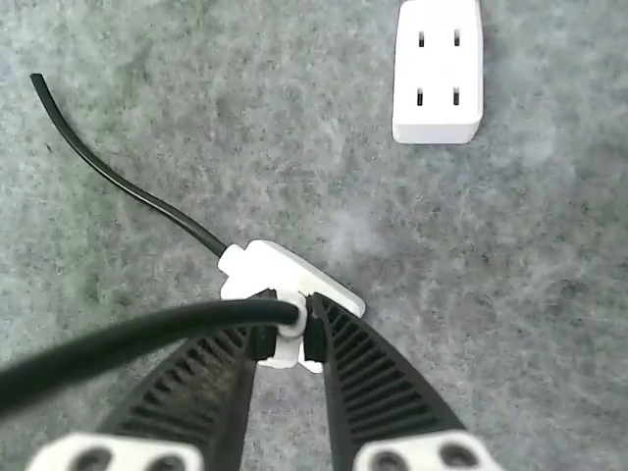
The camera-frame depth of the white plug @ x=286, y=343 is 12.8 centimetres.
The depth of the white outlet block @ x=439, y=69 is 15.1 centimetres.
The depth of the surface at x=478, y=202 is 16.5 centimetres.
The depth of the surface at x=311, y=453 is 17.2 centimetres.
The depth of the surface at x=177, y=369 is 9.7 centimetres.
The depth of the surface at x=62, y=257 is 19.9 centimetres.
